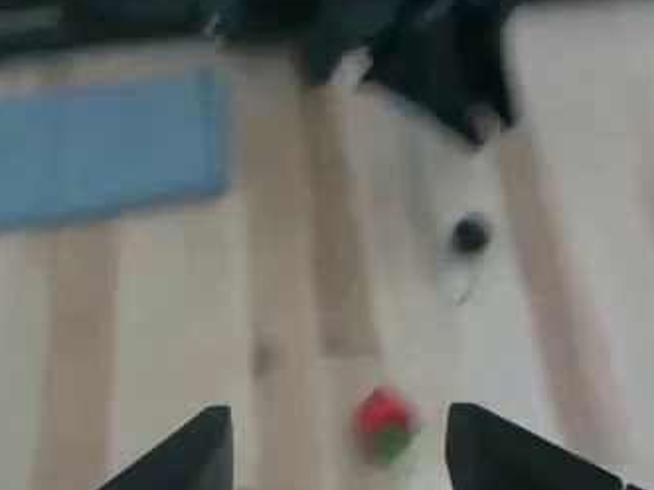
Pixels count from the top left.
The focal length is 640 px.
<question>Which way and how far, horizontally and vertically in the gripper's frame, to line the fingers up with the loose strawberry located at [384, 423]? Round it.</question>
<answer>5 centimeters right and 12 centimeters down.</answer>
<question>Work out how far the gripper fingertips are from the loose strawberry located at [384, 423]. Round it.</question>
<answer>24 centimeters.</answer>
